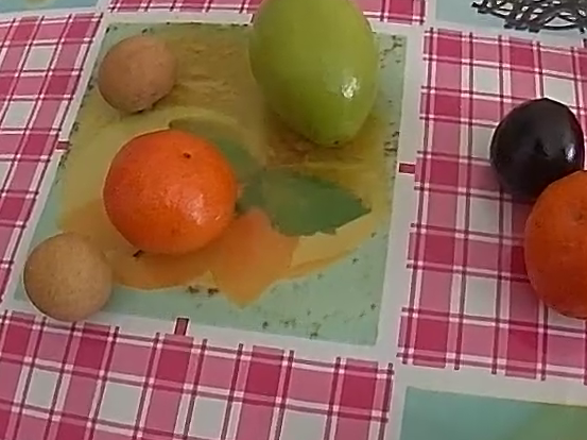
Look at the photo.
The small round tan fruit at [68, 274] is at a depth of 175 millimetres.
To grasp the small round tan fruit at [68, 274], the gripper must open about 25 millimetres.
